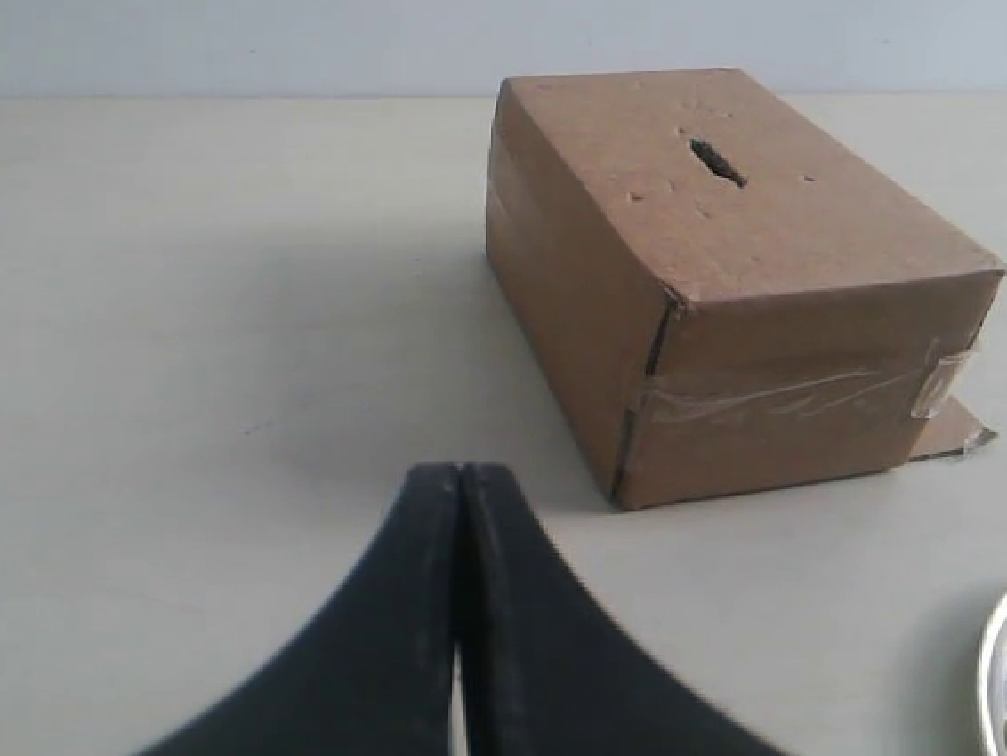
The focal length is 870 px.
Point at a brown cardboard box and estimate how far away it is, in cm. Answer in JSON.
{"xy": [749, 315], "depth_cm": 28.8}
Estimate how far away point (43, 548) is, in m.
0.314
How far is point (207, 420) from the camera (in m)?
0.371
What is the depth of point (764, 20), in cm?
69.6
